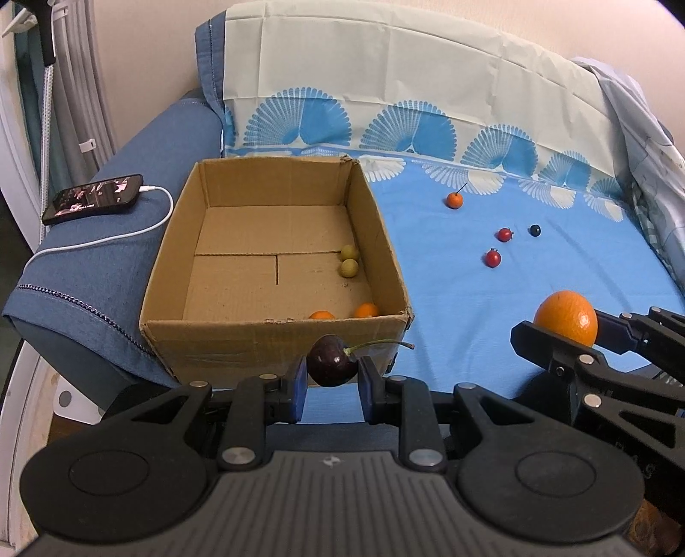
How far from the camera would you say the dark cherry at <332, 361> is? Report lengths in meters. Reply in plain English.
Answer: The camera is 0.141m from the dark cherry at <332, 361>.
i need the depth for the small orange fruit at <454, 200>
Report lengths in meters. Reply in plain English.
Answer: Depth: 0.663m.
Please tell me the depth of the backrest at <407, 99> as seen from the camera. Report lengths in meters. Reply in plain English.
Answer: The backrest at <407, 99> sits about 0.701m away.
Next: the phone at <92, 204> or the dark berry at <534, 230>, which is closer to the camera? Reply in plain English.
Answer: Pretty sure it's the phone.
